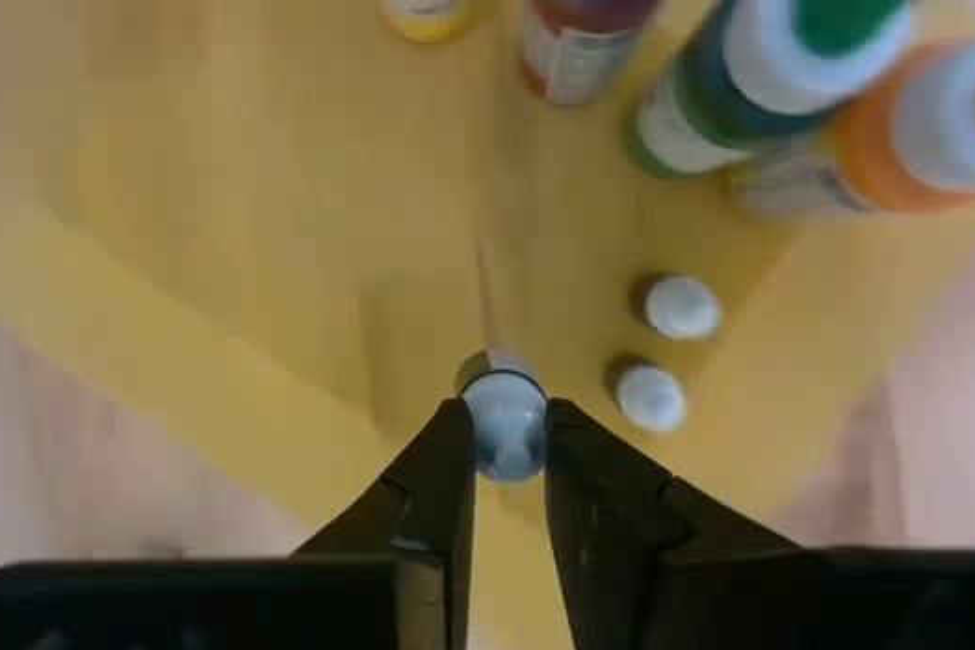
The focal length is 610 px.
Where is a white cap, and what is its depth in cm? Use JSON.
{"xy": [652, 400], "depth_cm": 17.0}
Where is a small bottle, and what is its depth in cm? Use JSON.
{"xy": [944, 136], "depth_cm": 10.9}
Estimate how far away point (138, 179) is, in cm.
21.5
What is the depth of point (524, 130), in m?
0.205
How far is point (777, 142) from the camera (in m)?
0.136
